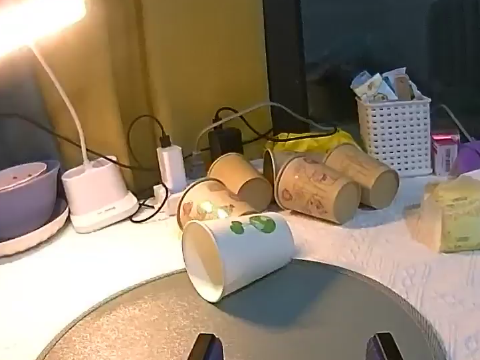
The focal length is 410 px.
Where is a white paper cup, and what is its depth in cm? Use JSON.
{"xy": [227, 255], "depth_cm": 31.7}
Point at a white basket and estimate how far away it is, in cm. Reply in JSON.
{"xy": [397, 129], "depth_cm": 55.8}
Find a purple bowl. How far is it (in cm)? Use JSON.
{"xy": [12, 213], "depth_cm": 45.6}
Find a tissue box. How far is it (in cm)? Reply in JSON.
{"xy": [463, 213], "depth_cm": 36.7}
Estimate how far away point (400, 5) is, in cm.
66.6
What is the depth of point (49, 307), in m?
0.358
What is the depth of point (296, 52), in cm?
62.5
